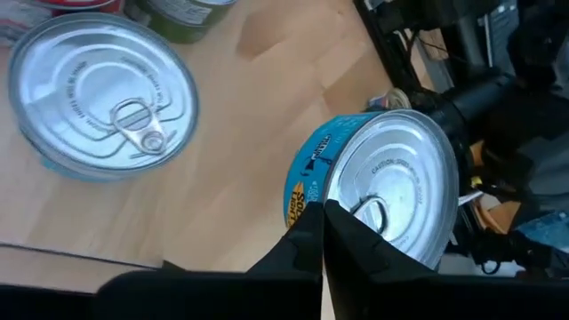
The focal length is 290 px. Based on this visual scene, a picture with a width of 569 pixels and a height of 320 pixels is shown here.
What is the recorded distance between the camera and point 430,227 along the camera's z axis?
0.137 metres

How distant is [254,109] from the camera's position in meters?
0.338

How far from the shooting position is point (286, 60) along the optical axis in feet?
1.250

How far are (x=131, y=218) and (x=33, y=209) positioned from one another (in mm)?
64

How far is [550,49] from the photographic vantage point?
8.77 inches

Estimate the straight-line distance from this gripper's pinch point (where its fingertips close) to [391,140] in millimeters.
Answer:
48

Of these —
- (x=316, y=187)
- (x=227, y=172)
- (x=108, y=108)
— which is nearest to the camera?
(x=316, y=187)

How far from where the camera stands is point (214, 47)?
0.310 m

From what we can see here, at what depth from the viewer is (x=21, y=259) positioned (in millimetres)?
194

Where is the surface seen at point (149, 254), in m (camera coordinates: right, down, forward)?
(-0.119, 0.079, 0.248)

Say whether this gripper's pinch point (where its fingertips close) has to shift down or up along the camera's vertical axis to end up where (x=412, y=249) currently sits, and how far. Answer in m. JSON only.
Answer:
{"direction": "down", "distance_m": 0.021}

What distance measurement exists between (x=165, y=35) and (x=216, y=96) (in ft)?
0.264

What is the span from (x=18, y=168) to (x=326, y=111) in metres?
0.345

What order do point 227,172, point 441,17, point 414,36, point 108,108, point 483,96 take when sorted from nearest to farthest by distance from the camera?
point 108,108 → point 483,96 → point 227,172 → point 441,17 → point 414,36

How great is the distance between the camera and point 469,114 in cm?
25.0

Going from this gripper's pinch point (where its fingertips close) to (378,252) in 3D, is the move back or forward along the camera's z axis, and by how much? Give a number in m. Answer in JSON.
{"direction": "back", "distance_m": 0.043}

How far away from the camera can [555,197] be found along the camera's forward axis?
208 mm

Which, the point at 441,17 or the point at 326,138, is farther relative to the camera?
the point at 441,17

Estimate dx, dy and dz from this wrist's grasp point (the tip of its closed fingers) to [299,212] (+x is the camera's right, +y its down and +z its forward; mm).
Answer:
(-5, 2, 11)

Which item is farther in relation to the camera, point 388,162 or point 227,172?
point 227,172

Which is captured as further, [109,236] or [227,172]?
[227,172]

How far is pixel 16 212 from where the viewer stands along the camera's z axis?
19.4 centimetres

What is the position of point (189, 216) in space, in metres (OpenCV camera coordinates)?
(-0.093, 0.051, 0.274)

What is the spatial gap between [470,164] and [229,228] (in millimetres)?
241

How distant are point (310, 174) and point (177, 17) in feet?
0.585

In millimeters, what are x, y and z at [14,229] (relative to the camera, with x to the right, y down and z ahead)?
(-184, 45, 193)

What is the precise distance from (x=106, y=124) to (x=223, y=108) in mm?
171
